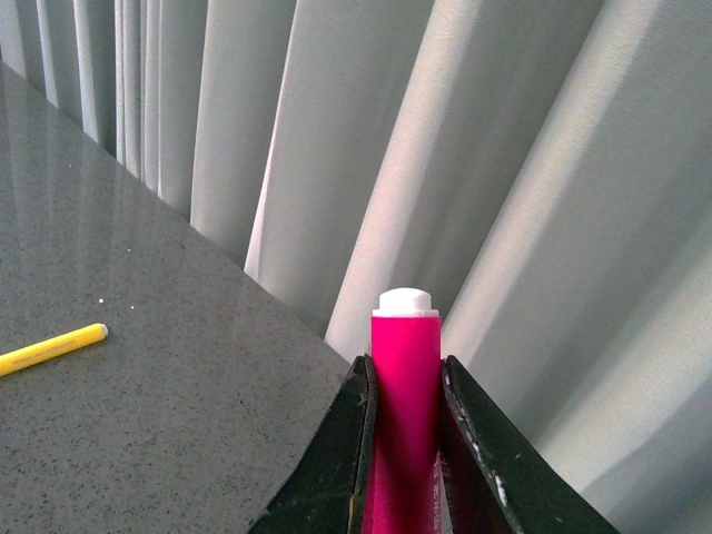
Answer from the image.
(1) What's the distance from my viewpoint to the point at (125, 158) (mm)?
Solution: 703 mm
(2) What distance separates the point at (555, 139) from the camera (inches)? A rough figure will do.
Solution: 11 in
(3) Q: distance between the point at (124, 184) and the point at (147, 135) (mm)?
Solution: 100 mm
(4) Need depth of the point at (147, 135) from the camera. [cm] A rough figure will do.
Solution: 61 cm
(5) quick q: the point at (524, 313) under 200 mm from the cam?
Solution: no
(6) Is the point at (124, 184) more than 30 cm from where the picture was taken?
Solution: yes
